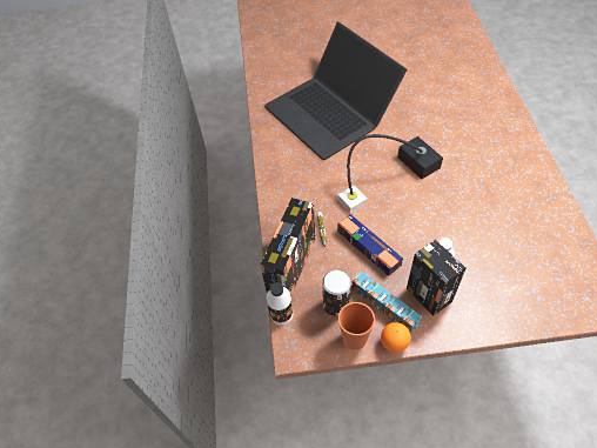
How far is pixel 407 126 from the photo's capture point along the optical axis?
1.66 meters

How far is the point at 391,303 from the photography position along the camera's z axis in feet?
4.12

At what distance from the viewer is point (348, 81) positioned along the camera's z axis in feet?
5.60

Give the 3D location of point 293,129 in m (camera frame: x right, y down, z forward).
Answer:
(-0.017, -0.297, 1.665)

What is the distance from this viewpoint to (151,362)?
4.123ft

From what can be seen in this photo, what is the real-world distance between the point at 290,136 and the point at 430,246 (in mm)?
654

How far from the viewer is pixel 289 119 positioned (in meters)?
1.69

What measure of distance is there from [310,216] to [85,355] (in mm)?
1410

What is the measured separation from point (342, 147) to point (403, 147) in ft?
0.61

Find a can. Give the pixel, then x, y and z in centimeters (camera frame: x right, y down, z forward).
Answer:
(335, 292), at (8.5, 15.6, 119.5)

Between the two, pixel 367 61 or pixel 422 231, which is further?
pixel 367 61

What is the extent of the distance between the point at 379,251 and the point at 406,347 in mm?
268

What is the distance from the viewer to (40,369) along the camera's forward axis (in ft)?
7.11

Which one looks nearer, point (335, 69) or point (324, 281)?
point (324, 281)

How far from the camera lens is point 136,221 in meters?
1.34

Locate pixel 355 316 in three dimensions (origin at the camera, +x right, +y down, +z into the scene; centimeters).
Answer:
(13.5, 21.9, 122.7)

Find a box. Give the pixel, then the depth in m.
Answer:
[289,246], 1.232 m

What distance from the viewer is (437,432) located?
1937 millimetres

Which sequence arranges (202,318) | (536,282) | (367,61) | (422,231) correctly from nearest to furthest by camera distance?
(536,282) < (422,231) < (367,61) < (202,318)

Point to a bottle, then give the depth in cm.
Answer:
(280, 303), 120.5 cm
